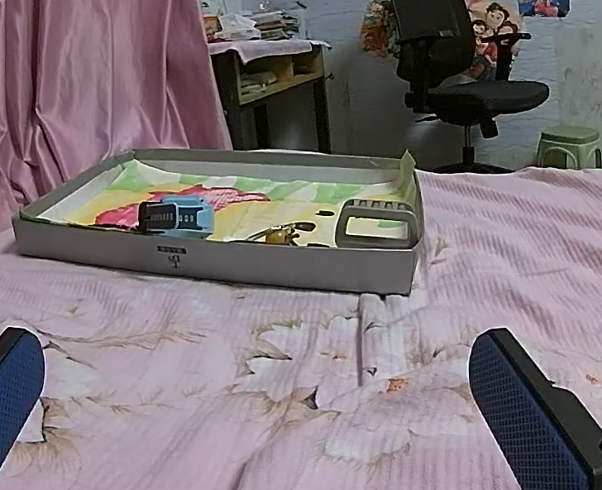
Does the grey tray at [216, 267] sit beyond the 7 in mark from the camera? Yes or no?
yes
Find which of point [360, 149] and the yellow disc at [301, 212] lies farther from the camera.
not visible
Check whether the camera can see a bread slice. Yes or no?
no
